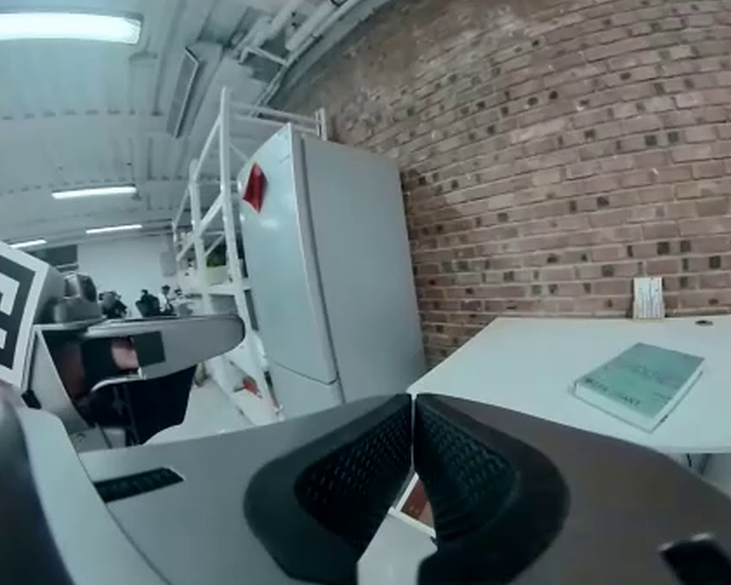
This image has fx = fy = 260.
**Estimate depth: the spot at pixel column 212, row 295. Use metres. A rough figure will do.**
~1.89 m.

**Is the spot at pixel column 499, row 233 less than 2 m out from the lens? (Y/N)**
Y.

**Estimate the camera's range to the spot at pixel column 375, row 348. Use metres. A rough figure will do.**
~1.01 m.

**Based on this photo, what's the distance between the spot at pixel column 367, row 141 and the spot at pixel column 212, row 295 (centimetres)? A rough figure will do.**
~153 cm.

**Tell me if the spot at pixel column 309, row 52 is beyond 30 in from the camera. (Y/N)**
Y.

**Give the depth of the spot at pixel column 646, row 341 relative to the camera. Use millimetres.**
~460 mm.

